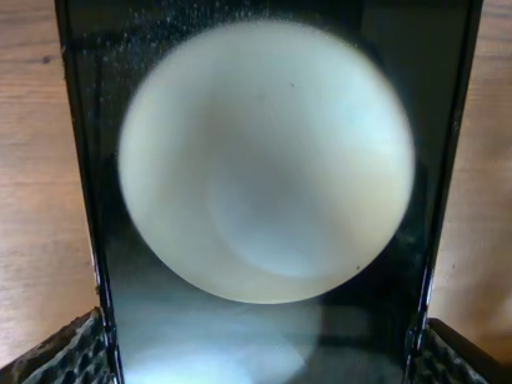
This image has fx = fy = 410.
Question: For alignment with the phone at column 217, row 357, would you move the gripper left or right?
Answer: left

